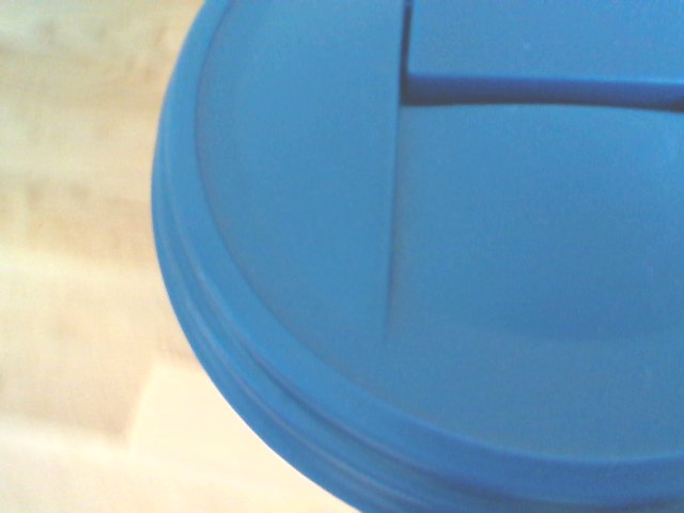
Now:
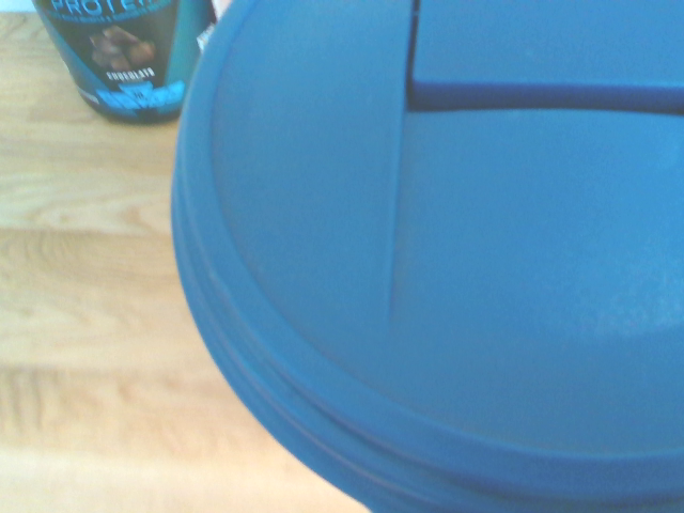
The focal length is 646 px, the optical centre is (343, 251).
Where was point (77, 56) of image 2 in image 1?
out of view
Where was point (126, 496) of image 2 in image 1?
[33, 265]
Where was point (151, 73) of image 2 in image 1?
out of view
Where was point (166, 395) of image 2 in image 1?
[77, 183]
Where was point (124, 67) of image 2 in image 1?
out of view
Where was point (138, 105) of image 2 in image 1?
out of view
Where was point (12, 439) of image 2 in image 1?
out of view
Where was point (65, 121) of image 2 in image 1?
out of view
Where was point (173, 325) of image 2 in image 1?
[90, 119]
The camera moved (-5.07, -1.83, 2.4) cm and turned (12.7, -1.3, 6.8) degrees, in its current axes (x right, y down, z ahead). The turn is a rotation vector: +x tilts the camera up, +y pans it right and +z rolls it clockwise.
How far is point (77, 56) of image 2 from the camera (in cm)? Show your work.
Match in image 1: out of view, so can't triangulate
Depth ≈ 45.4 cm
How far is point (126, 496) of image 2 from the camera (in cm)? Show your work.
Match in image 1: (33, 265)
Lens distortion: small
With the camera's turn undone = (33, 265) rotated by (-12.7, 1.3, -6.8) degrees = (53, 447)
Shift in x = 53 - 126 = -73 px
Pixels from centre = 53 - 343 = -290 px
Depth = (focal length · move right - pixels from centre · move ahead) / shift = (646 · (-5.07) - (-290) · 2.4) / (-73) = (-3275.22 - (-696)) / (-73) = -2579.22 / (-73) = 35.3 cm
